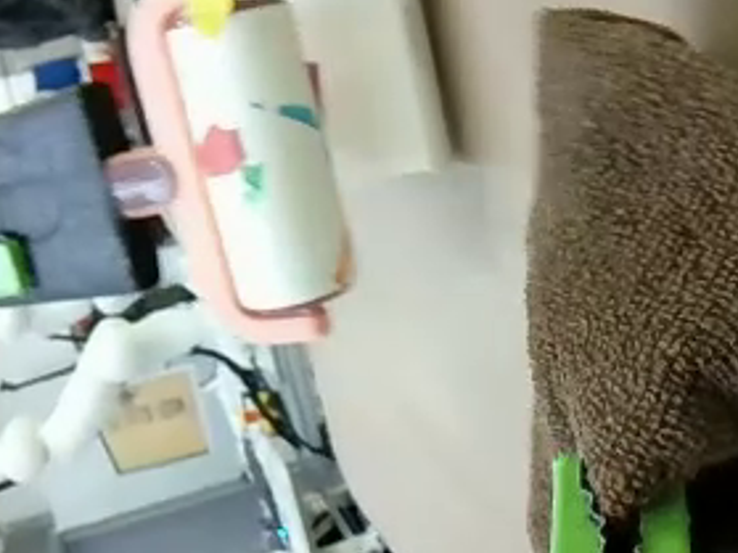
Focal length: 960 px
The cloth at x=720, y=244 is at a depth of 110 mm.
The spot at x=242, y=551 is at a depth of 5298 mm.
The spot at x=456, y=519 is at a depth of 512 mm.
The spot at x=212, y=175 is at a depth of 305 mm.
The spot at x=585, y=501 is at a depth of 117 mm.
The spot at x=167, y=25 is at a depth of 302 mm.
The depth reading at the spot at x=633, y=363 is 115 mm.
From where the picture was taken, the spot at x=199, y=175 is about 309 mm away.
